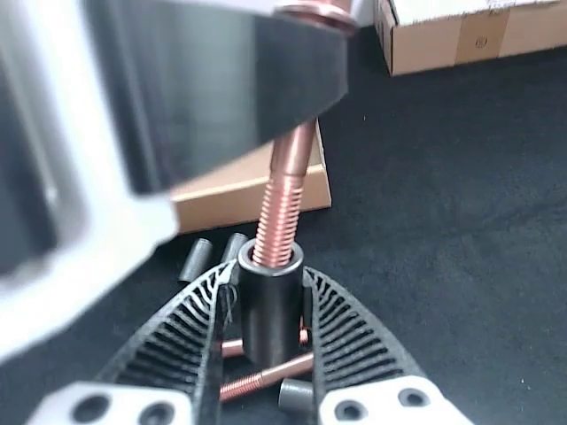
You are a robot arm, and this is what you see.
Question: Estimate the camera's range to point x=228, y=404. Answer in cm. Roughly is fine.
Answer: Close to 25 cm.

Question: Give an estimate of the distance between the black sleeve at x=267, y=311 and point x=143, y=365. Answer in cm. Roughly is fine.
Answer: My estimate is 4 cm.

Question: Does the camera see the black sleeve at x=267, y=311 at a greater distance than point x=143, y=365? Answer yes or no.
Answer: Yes

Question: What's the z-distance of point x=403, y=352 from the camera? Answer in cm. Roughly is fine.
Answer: The depth is 9 cm.

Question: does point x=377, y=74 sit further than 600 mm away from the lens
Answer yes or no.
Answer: No

